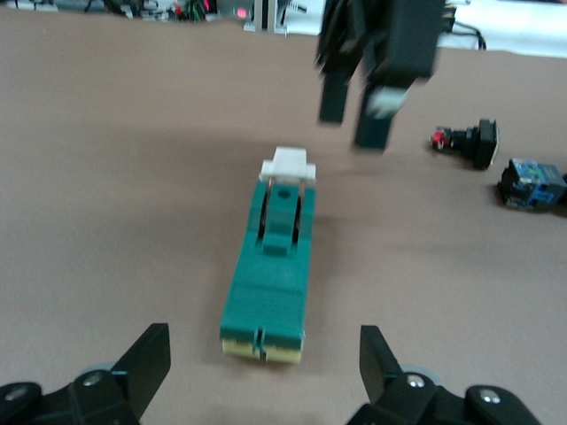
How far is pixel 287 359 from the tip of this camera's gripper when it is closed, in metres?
0.03

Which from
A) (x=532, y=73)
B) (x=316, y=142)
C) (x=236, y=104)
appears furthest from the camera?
(x=532, y=73)

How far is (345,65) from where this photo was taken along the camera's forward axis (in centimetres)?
24.8

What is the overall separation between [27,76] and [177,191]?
317 mm

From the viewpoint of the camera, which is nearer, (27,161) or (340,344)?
(340,344)

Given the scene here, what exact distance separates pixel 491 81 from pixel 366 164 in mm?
350

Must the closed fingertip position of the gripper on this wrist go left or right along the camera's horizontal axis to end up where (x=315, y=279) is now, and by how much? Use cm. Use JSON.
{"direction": "right", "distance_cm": 3.1}

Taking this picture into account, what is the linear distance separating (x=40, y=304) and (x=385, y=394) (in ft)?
0.68

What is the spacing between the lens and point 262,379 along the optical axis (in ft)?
0.60

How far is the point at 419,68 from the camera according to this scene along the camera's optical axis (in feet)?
0.52

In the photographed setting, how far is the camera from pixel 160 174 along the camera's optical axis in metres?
0.31

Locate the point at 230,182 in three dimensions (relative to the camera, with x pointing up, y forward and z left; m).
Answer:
(0.030, 0.307, 0.049)

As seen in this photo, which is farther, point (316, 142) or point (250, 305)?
point (316, 142)

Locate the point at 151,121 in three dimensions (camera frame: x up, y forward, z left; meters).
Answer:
(0.104, 0.375, 0.148)

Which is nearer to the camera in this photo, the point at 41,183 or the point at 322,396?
the point at 322,396

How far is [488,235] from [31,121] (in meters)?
0.46

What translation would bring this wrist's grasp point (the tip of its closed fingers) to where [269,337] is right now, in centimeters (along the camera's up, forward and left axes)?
(0.0, 1.1, -0.2)

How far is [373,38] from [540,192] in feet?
0.74

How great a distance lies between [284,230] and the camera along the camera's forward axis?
21.8 cm

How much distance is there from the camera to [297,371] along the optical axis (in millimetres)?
189

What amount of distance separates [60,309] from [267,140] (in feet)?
0.78

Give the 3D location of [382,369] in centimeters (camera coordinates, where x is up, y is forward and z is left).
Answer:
(-5.2, 11.7, -3.3)

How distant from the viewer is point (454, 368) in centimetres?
19.6

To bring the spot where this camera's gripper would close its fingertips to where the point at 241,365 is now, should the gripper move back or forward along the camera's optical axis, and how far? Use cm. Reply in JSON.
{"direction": "forward", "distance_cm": 2.5}

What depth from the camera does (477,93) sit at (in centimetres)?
50.1

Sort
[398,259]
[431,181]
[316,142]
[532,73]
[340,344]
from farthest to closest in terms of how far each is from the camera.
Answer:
[532,73]
[316,142]
[431,181]
[398,259]
[340,344]

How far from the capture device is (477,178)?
341 mm
